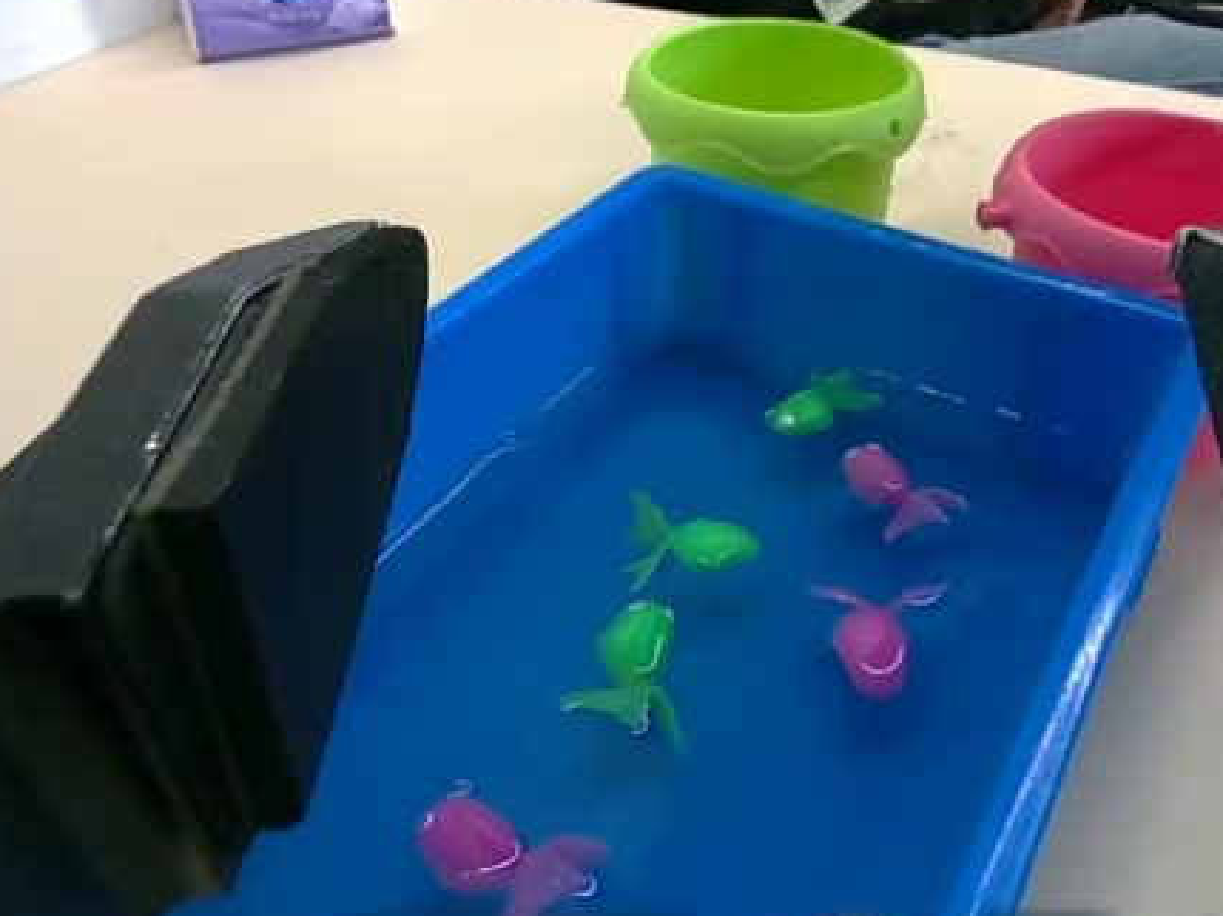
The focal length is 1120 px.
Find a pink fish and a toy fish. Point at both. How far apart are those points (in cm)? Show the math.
Pink fish: pixel (473, 849), depth ≈ 23.0 cm
Toy fish: pixel (638, 641), depth ≈ 27.8 cm
Difference in the image plane ≈ 4.2 cm
Depth difference = 27.8 − 23.0 = 4.8 cm
Straight-line distance = √(difference in the image plane² + depth difference²) = √(4.2² + 4.8²) = 6.4 cm
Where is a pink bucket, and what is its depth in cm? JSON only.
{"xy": [1150, 180], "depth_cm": 40.5}
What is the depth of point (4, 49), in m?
0.669
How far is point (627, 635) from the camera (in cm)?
28.0
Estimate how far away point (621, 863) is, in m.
0.236
